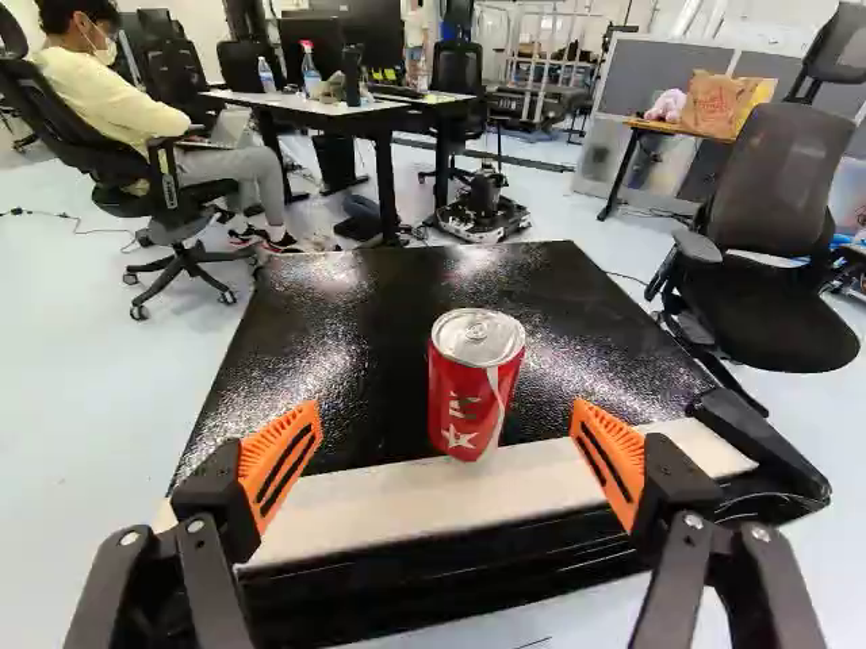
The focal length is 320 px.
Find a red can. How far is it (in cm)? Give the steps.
Pixel: (474, 386)
Edges: (428, 371), (511, 395)
Apparent size = √((511 − 428)² + (395 − 371)²) = 86 px
Real size ≈ 5.2 cm
Distance = focal length × real size ÷ apparent size = 320 × 5.2 ÷ 86 = 19.3 cm
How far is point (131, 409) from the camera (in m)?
1.169
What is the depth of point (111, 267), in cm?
189.4
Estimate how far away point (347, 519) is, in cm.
20.2
